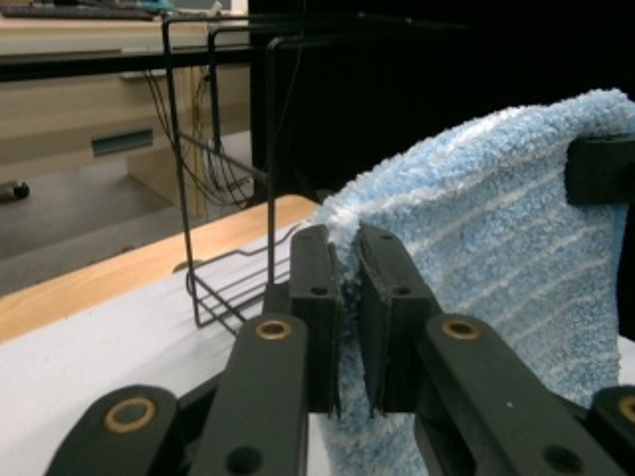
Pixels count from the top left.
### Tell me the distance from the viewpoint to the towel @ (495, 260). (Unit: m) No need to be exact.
0.15 m.

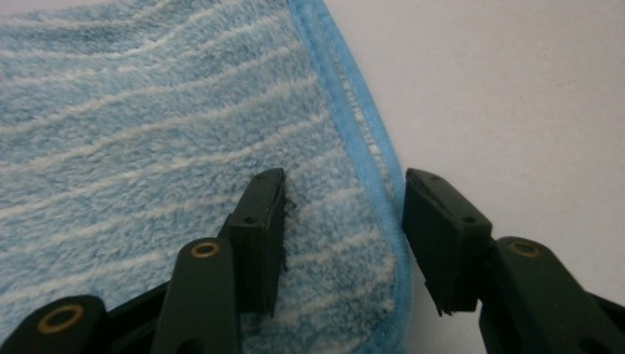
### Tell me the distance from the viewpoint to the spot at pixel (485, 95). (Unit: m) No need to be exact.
0.13 m.

